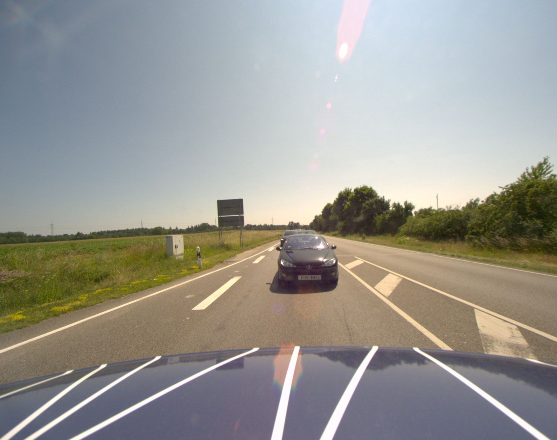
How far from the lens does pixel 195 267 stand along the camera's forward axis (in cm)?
1164

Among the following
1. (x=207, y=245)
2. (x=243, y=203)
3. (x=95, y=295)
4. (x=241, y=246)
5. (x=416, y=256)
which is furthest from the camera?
(x=241, y=246)

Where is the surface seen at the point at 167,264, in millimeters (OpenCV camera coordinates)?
(-5278, 2140, 11531)

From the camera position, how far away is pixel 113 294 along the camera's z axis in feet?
23.0

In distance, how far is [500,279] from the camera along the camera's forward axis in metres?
6.38

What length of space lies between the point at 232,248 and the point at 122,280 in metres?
10.3

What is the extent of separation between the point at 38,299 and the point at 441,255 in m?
15.7

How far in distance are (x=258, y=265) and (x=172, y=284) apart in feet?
13.3

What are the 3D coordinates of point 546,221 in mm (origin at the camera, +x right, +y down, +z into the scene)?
(13974, 69, 10879)

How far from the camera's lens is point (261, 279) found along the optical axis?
7993 millimetres

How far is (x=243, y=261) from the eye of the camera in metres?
12.9

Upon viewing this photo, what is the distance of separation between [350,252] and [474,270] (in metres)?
7.73

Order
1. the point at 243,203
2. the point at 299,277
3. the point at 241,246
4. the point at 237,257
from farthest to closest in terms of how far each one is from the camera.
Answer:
1. the point at 241,246
2. the point at 243,203
3. the point at 237,257
4. the point at 299,277

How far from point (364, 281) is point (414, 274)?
2.11m

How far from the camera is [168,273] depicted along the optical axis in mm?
10031

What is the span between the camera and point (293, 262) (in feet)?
19.7

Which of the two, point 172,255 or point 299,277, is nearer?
point 299,277

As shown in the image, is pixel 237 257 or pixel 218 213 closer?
pixel 237 257

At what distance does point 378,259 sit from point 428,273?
3.98 meters

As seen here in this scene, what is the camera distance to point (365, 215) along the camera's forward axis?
125ft

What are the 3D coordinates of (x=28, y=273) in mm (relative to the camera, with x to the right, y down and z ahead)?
(-9166, 1984, 9286)

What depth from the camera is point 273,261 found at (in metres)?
12.2

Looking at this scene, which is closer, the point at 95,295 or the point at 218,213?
the point at 95,295
